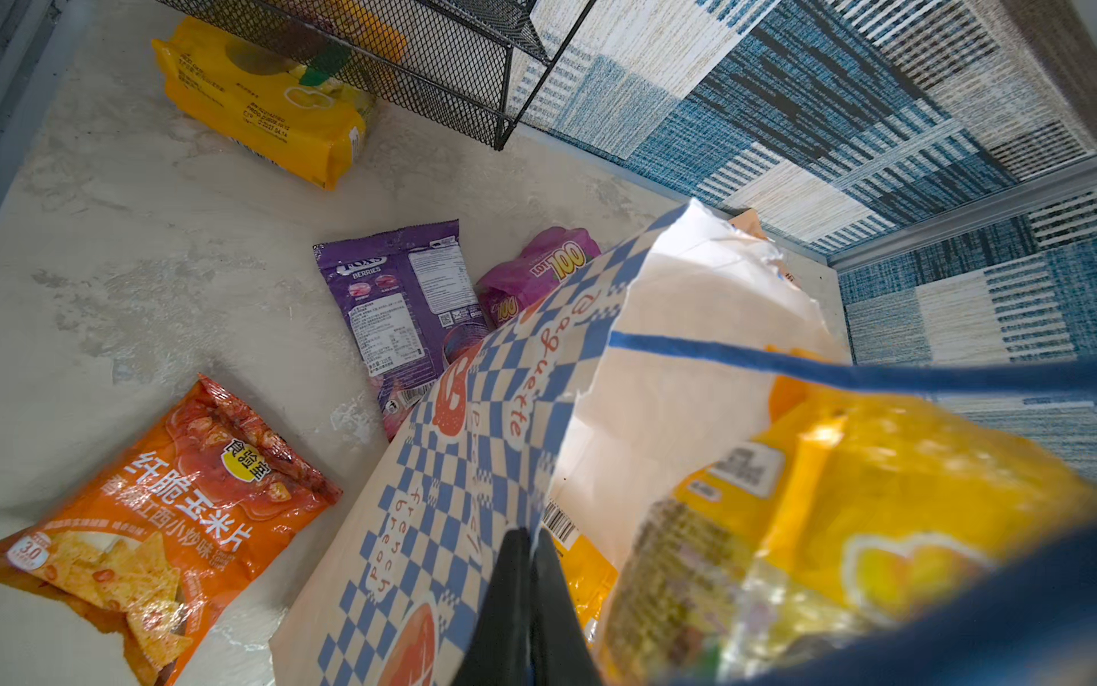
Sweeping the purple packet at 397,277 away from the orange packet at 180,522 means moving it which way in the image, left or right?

right

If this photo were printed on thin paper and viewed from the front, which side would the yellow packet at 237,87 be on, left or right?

left

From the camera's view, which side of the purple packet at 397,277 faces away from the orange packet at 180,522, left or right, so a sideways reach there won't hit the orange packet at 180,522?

right

